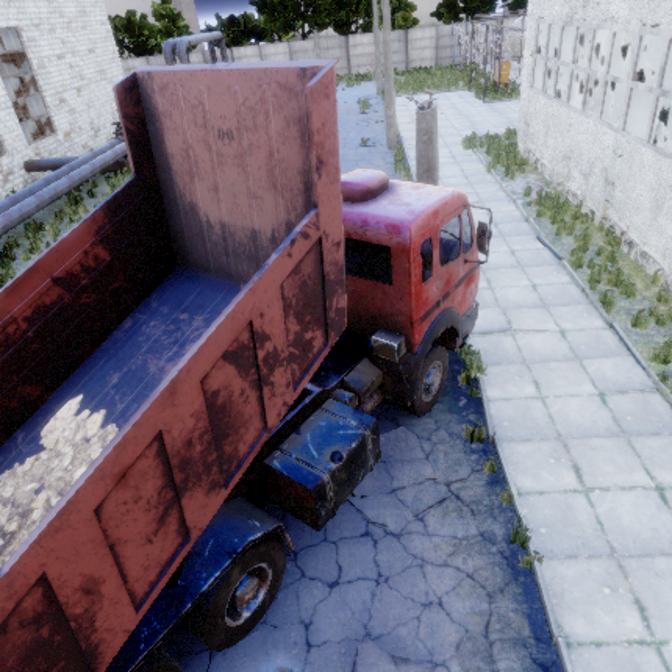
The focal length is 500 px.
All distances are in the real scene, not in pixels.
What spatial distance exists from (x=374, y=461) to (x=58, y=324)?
14.5ft

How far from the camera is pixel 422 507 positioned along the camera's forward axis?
7330 millimetres

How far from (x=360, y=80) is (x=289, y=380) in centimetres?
4737

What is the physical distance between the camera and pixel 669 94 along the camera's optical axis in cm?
1053

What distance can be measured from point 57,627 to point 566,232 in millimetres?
14432

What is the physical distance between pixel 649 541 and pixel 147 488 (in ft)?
20.6

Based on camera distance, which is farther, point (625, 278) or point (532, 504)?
point (625, 278)

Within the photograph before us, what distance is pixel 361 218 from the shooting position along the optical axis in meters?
6.96

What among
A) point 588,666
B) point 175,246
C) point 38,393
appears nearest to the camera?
point 588,666

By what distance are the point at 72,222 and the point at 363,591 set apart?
60.3 feet

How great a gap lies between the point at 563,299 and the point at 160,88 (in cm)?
955

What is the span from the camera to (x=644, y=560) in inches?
252

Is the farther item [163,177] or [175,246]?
[175,246]

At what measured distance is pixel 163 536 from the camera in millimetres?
4319

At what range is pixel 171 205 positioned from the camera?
6643 mm

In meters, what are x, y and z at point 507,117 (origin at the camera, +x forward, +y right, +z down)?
(27.39, 9.67, -12.37)

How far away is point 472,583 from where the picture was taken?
6.41 meters

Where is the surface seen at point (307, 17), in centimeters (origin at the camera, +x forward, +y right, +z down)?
(4664, -279, -3089)

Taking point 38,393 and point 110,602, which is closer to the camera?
point 110,602

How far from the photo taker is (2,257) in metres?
16.3

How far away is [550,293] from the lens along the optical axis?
1177cm

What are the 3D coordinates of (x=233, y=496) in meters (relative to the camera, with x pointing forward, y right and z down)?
(6.22, -1.24, 1.92)

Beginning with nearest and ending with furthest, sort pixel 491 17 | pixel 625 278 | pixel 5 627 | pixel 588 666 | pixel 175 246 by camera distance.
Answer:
pixel 5 627 → pixel 588 666 → pixel 175 246 → pixel 625 278 → pixel 491 17
